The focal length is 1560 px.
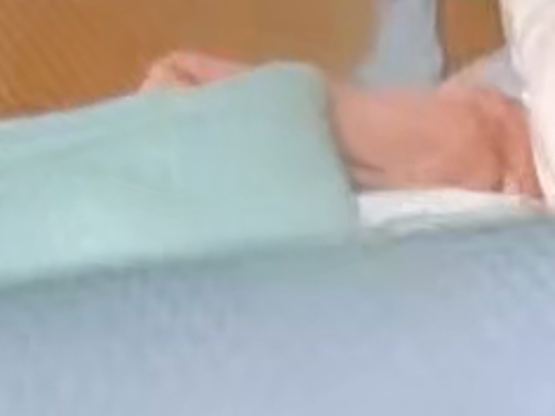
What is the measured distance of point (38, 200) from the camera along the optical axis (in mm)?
829

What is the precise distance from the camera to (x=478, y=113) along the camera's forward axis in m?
0.86

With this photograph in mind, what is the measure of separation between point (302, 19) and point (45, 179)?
36.7cm

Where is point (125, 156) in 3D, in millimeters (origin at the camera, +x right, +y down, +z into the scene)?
(-79, -28, 832)

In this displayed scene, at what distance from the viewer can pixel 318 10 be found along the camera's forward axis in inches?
45.17

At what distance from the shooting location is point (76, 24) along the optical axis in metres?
1.15

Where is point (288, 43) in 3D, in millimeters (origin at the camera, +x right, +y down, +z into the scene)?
(8, -122, 1153)

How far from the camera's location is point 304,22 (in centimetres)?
115.1

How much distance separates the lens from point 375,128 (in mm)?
852

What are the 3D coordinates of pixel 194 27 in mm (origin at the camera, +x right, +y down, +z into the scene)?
(-62, -135, 1163)

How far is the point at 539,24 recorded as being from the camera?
2.742ft

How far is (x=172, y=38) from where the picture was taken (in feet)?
3.81

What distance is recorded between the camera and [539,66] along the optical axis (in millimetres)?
829
